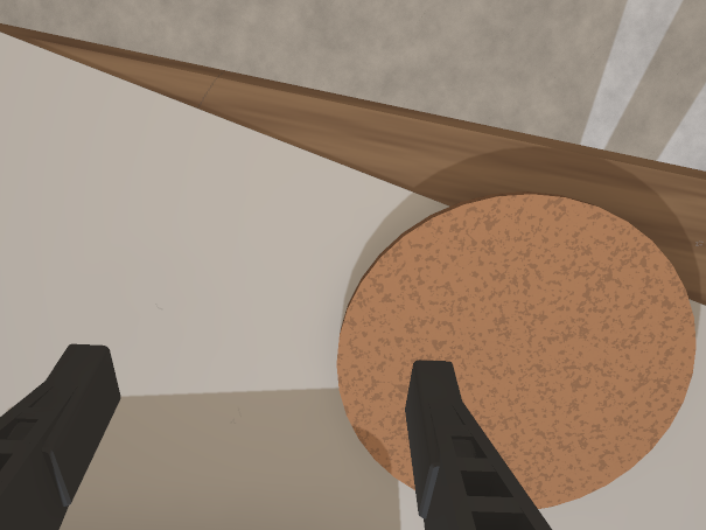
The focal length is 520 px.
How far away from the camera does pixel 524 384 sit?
144 mm

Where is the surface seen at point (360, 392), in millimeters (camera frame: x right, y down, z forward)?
(2, 36, 146)

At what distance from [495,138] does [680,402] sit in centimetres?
8.8

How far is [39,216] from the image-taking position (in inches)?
5.47

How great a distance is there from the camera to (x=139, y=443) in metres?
0.159

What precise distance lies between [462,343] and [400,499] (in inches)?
2.24

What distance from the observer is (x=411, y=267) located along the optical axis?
0.443ft

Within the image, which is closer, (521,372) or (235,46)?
(521,372)

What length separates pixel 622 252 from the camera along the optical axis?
13.2 centimetres

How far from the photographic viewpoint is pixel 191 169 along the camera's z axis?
13.4cm

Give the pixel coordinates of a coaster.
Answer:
[524, 339]

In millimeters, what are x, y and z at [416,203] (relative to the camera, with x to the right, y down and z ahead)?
(16, -16, 134)

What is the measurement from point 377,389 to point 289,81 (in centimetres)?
93.7

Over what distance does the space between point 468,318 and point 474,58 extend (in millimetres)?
939

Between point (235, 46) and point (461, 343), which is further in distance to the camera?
point (235, 46)

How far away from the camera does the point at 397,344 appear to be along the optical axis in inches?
5.57

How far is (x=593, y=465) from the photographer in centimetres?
15.0

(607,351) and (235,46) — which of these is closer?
(607,351)
